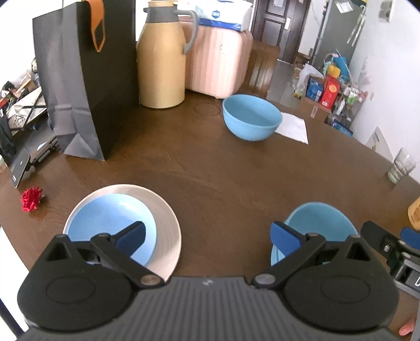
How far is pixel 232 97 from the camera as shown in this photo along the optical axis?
49.3 centimetres

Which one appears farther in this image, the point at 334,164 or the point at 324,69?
the point at 324,69

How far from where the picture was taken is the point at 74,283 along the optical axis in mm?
47

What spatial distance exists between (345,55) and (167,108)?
3.071 m

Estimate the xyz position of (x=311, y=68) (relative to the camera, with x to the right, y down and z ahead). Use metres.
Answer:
(1.206, -1.242, 1.817)

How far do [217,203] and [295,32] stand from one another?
4.962 metres

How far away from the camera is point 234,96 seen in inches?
19.52

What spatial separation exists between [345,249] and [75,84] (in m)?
0.399

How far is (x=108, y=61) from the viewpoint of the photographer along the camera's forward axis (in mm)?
304

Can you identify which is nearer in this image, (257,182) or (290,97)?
(257,182)

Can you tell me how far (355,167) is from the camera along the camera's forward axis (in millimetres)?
485

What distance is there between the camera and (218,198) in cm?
36.8

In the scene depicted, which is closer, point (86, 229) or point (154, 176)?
point (86, 229)

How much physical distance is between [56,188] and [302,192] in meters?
0.546

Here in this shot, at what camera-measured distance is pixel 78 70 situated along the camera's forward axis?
0.764ft

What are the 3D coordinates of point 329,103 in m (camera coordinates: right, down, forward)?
(1.218, -0.719, 1.607)

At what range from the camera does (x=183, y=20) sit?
45.5 cm

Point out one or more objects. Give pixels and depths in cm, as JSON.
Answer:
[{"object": "round dark wooden table", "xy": [210, 170], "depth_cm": 41.0}]
